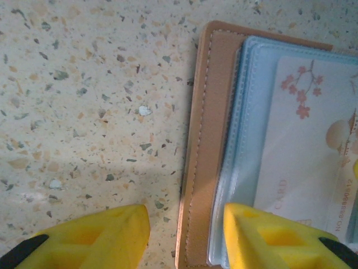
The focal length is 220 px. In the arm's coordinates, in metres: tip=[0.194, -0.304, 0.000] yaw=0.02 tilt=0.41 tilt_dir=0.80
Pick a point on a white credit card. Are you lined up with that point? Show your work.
White credit card: pixel (313, 140)
Spot straight below the gripper: (182, 214)
Error right in the image ~ 0.054 m
Error up in the image ~ 0.031 m
Image right, in the arm's axes = (cos(yaw), sin(yaw)) = (cos(0.02), sin(0.02)) = (1.000, 0.020)
Image up, in the arm's axes = (-sin(yaw), cos(yaw)) = (-0.020, 1.000)
Move = error right * image right + error up * image up = 0.054 * (1.000, 0.020) + 0.031 * (-0.020, 1.000) = (0.053, 0.032) m
Goal = tip + move = (0.194, -0.304) + (0.053, 0.032) = (0.247, -0.272) m
Distance to move = sqrt(0.053**2 + 0.032**2) = 0.062 m
Lined up (within 0.02 m)? 0.062 >= 0.02, so no
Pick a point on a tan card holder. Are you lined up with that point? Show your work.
Tan card holder: pixel (204, 129)
Spot straight below the gripper: (182, 214)
Error right in the image ~ 0.008 m
Error up in the image ~ 0.037 m
Image right, in the arm's axes = (cos(yaw), sin(yaw)) = (cos(0.02), sin(0.02)) = (1.000, 0.020)
Image up, in the arm's axes = (-sin(yaw), cos(yaw)) = (-0.020, 1.000)
Move = error right * image right + error up * image up = 0.008 * (1.000, 0.020) + 0.037 * (-0.020, 1.000) = (0.007, 0.037) m
Goal = tip + move = (0.194, -0.304) + (0.007, 0.037) = (0.201, -0.267) m
Distance to move = sqrt(0.007**2 + 0.037**2) = 0.038 m
Lined up (within 0.02 m)? 0.038 >= 0.02, so no
